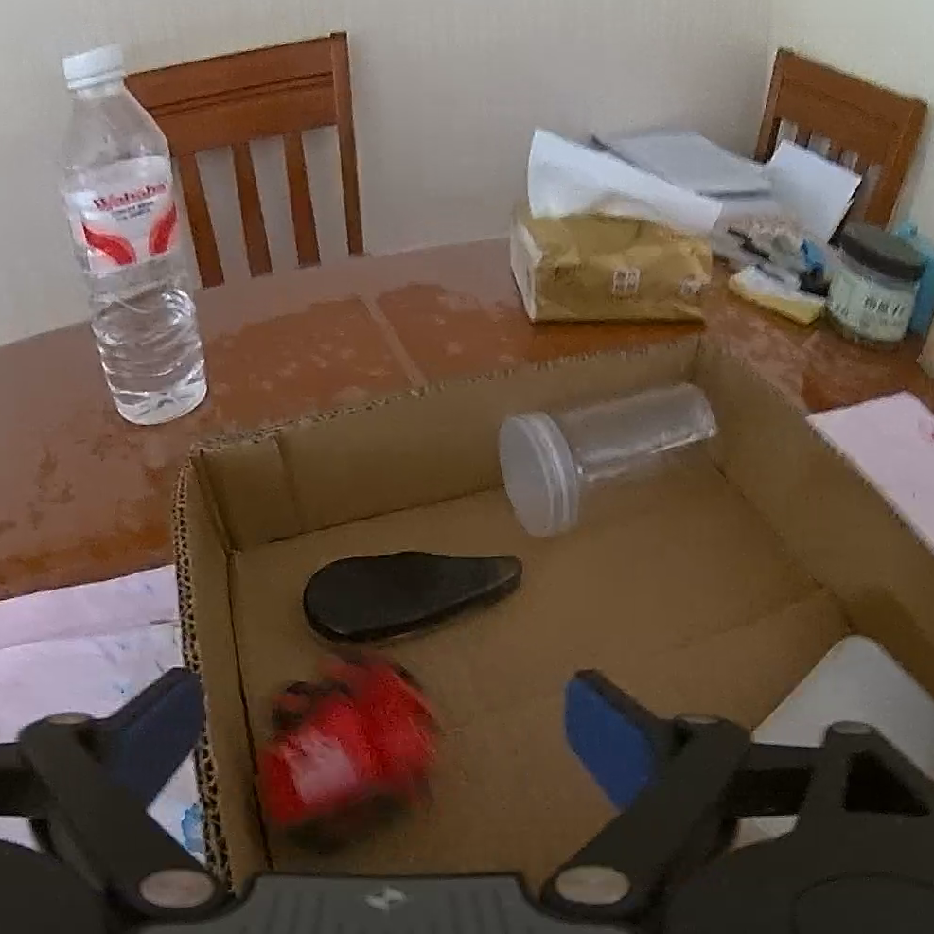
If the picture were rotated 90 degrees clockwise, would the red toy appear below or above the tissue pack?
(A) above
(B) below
A
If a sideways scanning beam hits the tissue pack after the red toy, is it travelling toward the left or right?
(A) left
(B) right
B
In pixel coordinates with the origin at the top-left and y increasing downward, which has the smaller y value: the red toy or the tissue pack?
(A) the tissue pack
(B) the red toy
A
